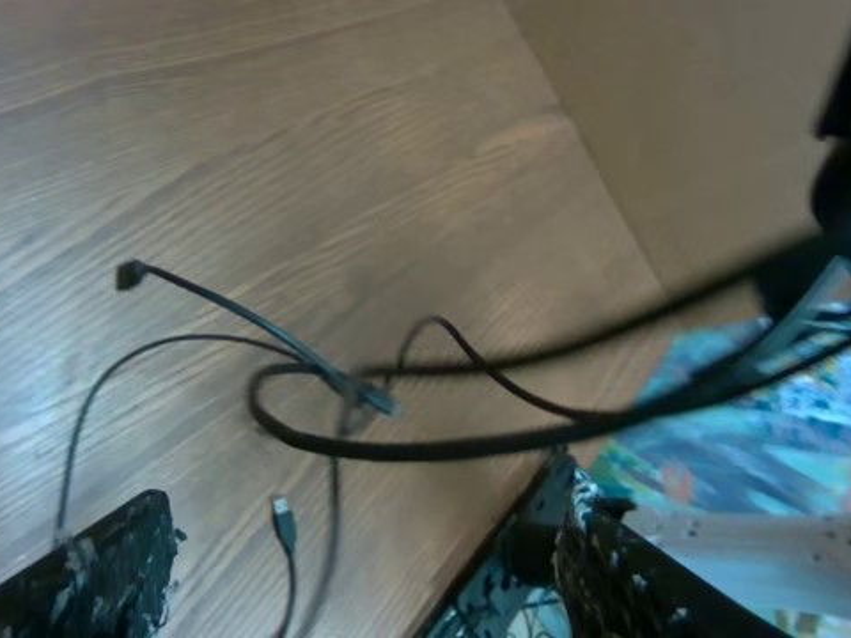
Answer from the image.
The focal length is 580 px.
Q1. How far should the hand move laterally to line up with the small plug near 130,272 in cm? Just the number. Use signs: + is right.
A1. -20.6

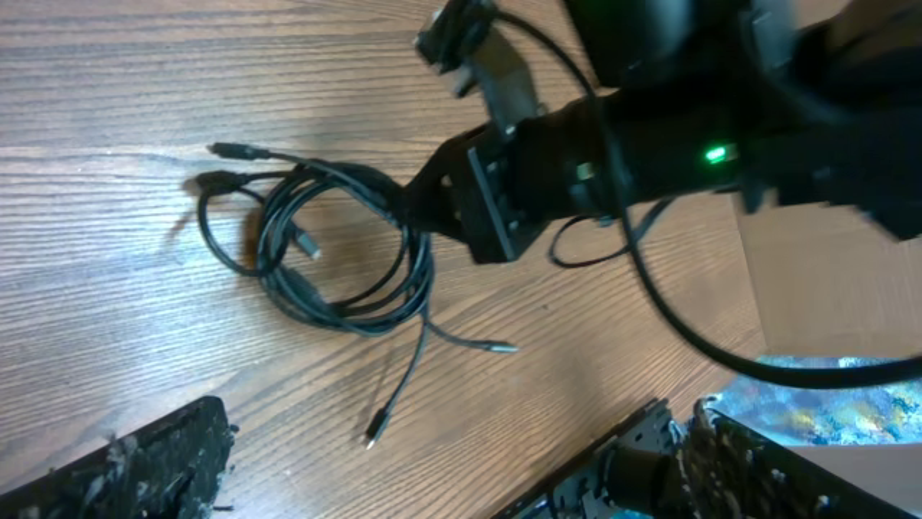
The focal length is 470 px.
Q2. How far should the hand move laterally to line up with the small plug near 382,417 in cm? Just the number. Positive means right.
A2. -6.6

